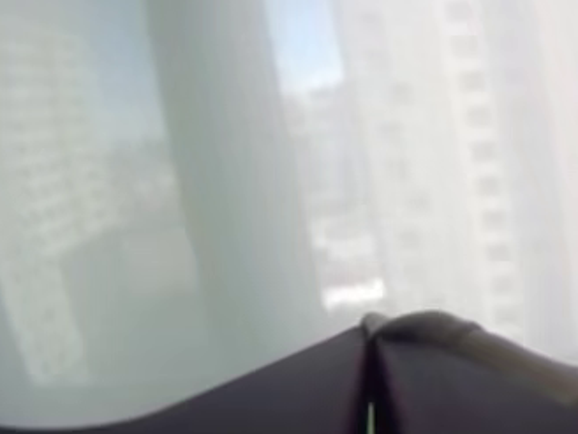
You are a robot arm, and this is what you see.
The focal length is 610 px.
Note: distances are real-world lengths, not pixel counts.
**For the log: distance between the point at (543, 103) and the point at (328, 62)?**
about 243 mm

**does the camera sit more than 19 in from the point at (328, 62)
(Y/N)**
Y

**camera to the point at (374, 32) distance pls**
about 632 mm

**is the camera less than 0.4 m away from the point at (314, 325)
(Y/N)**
N

